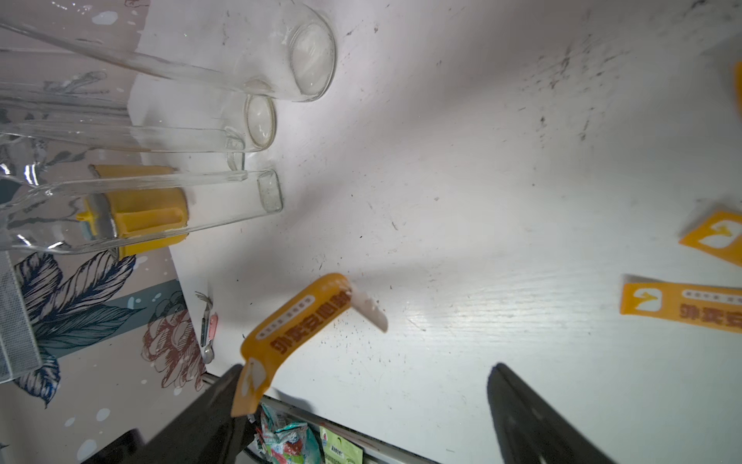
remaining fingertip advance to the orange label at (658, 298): 50 mm
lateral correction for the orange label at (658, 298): right
